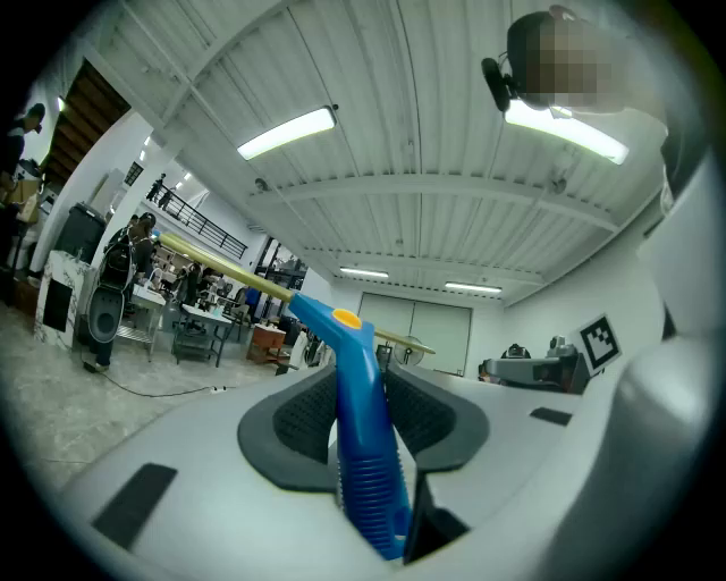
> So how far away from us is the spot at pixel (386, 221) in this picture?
258.8 cm
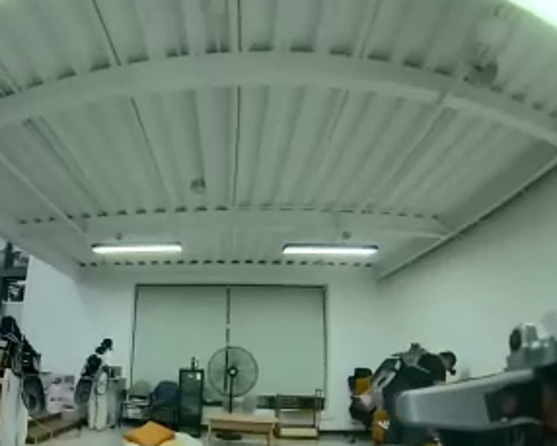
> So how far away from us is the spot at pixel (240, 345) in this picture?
479.1 cm
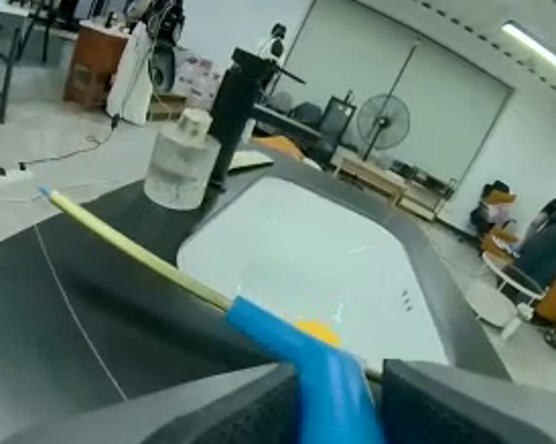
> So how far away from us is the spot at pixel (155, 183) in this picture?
31.9 cm
